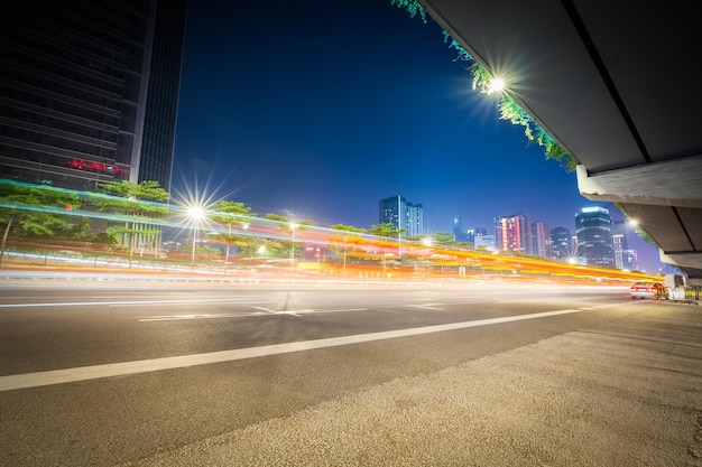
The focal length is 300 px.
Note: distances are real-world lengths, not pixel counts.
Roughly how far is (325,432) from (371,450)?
436 millimetres

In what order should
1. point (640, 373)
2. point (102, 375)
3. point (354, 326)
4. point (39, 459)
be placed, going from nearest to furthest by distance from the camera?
point (39, 459) < point (102, 375) < point (640, 373) < point (354, 326)

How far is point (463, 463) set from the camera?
2.15m

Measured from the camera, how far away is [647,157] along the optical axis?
8367mm

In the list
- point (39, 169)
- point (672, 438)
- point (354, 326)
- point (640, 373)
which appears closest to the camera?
point (672, 438)

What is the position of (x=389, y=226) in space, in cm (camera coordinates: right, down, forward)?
(692, -120, 5412)

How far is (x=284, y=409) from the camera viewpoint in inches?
116

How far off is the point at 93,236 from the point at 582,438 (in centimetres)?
4735

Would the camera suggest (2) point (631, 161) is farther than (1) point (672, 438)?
Yes

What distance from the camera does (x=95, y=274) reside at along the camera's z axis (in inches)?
934

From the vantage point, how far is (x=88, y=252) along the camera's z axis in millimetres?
29469

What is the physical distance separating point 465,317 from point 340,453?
29.6 ft

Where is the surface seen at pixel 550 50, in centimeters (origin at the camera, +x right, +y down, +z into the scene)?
(331, -304, 503)

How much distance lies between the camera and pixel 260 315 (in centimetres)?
897

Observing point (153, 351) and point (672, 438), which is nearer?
point (672, 438)

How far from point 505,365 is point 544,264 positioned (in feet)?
214

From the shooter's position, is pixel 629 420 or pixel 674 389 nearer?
pixel 629 420

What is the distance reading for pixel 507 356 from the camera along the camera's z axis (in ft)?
17.3

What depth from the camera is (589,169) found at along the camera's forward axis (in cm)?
961

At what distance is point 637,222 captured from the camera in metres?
18.2

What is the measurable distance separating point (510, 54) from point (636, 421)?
5467 millimetres

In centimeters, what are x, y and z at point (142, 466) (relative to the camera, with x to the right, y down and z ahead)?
(-137, 154, 199)

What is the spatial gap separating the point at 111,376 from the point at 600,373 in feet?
21.9
